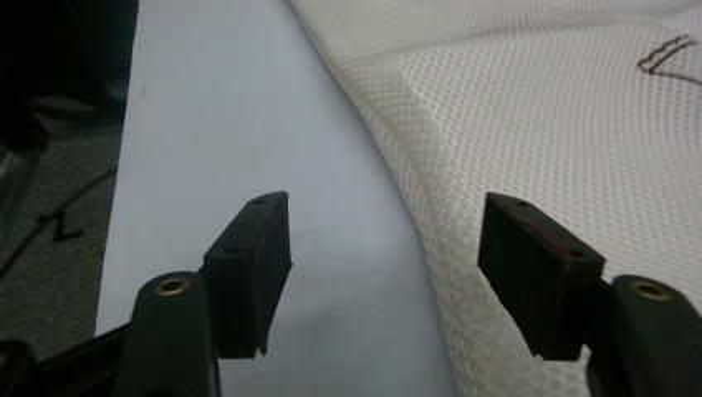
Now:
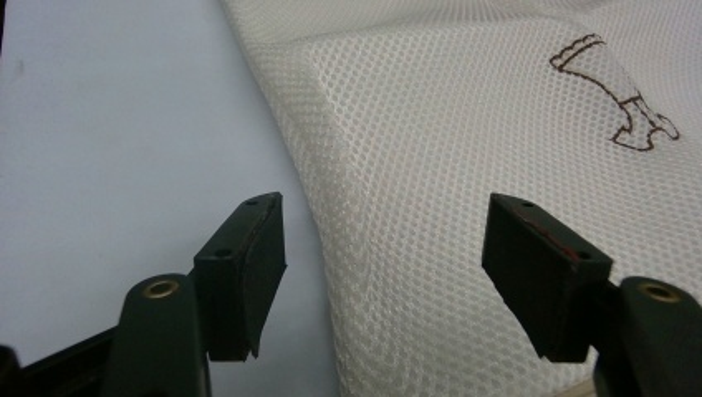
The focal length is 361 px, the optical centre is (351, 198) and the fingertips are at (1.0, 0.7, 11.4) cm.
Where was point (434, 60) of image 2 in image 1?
[519, 66]
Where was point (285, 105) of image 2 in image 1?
[378, 109]
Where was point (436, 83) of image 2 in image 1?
[522, 87]
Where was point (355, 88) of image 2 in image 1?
[443, 93]
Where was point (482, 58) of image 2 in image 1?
[567, 64]
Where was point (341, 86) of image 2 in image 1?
[430, 91]
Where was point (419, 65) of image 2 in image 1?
[504, 71]
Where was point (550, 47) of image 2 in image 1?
[637, 51]
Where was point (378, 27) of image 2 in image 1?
[461, 39]
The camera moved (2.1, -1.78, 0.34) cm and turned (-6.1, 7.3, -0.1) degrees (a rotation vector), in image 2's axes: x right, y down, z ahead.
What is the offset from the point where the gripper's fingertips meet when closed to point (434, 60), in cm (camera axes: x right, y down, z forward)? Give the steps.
Match in image 1: (519, 66)
Lens distortion: small
Corrected for the turn = (519, 66) rotated by (6.1, -7.3, 0.1) degrees = (472, 29)
Shift in x = 472 - 434 = 38 px
Pixels from centre = 472 - 351 = 121 px
Depth = (focal length * move right - pixels from centre * move ahead) / shift = (361 * 2.1 - 121 * 0.34) / 38 = (758.1 - 41.14) / 38 = 716.96 / 38 = 18.9 cm
Right of the camera = (x - centre x) * depth / focal length = (434 - 351) * 18.9 / 361 = 4.3 cm
Down from the camera = (y - centre y) * depth / focal length = (60 - 198) * 18.9 / 361 = -7.2 cm
From the fingertips = (right, down, depth) - fingertips = (4.3, -7.2, 18.9) - (1.0, 0.7, 11.4) = (3.3, -7.9, 7.5) cm
Would closing now pinch that exact spot? no
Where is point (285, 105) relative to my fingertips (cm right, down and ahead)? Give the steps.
Match in image 1: (378, 109)
Lens distortion: small
Corrected for the turn = (378, 109) rotated by (6.1, -7.3, 0.1) degrees = (332, 67)
Shift in x = 332 - 285 = 47 px
Pixels from centre = 332 - 351 = -19 px
Depth = (focal length * move right - pixels from centre * move ahead) / shift = (361 * 2.1 - (-19) * 0.34) / 47 = (758.1 - (-6.46)) / 47 = 764.56 / 47 = 16.3 cm
Right of the camera = (x - centre x) * depth / focal length = (285 - 351) * 16.3 / 361 = -3.0 cm
Down from the camera = (y - centre y) * depth / focal length = (105 - 198) * 16.3 / 361 = -4.2 cm
From the fingertips = (right, down, depth) - fingertips = (-3.0, -4.2, 16.3) - (1.0, 0.7, 11.4) = (-4.0, -4.9, 4.9) cm
Would closing now pinch that exact spot? no
